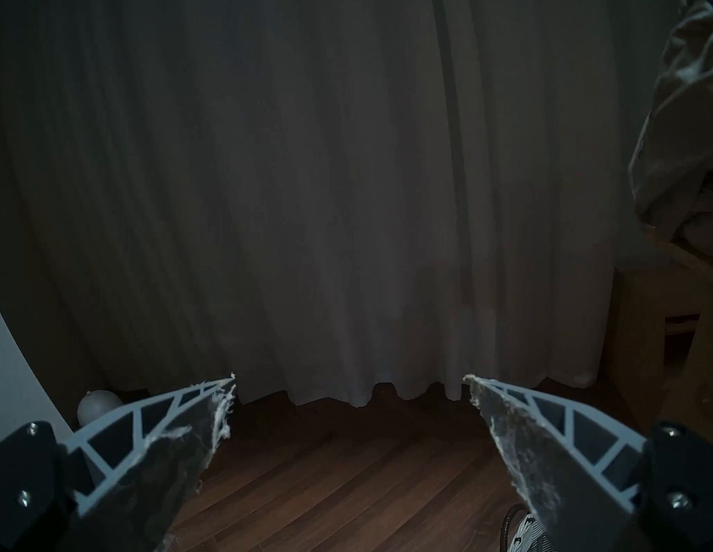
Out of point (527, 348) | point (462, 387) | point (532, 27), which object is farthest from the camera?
point (462, 387)

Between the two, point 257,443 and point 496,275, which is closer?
point 496,275

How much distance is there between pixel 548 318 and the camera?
109.3cm

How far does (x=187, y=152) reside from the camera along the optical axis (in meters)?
1.053

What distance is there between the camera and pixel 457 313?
109.4cm

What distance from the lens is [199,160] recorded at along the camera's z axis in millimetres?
1055

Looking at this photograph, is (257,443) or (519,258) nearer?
(519,258)

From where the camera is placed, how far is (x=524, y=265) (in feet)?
3.294

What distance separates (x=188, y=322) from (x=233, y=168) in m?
0.660

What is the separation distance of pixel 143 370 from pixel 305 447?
0.930m

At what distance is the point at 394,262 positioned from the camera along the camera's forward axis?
1066 mm

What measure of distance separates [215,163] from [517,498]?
4.341ft

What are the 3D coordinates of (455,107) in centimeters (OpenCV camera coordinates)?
(26.4, -45.2, 87.4)

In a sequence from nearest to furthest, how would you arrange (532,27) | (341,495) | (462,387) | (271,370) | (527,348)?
(532,27), (341,495), (527,348), (462,387), (271,370)

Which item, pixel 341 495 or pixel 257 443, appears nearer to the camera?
pixel 341 495

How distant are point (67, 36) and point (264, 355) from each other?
144.5cm

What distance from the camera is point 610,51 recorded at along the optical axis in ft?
2.526

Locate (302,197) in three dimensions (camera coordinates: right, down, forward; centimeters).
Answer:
(-16.1, -23.7, 101.5)

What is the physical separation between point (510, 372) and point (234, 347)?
1.051 metres

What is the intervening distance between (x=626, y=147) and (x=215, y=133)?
1.233 meters

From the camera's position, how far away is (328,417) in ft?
4.026

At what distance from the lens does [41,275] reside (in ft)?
4.379

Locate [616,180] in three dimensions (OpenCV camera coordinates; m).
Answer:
(0.760, -0.286, 0.892)
